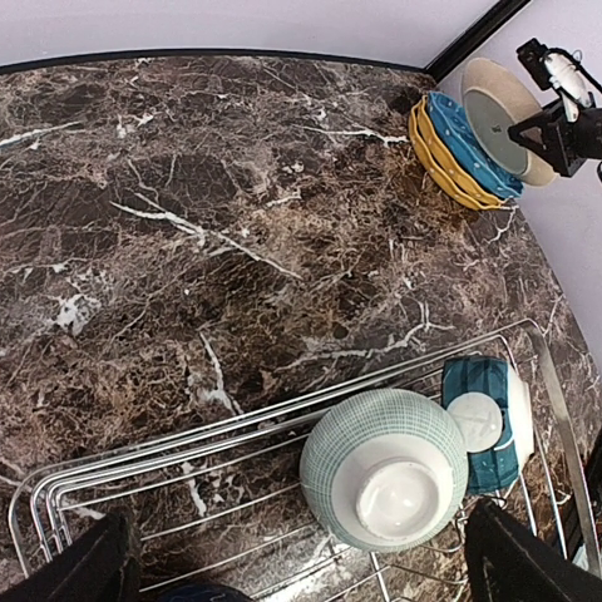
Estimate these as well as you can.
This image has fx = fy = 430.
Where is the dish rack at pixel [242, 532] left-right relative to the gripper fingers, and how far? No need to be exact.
From here, 4 centimetres to the left.
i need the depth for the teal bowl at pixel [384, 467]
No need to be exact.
Estimated at 21 centimetres.
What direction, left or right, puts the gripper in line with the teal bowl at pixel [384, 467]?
Easy: right.
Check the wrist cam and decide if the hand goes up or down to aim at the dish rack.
Down, toward the dish rack.
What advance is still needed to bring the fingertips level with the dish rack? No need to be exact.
It's 12 centimetres.
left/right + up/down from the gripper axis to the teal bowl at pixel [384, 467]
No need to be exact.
Go 4 centimetres to the right and 8 centimetres down.
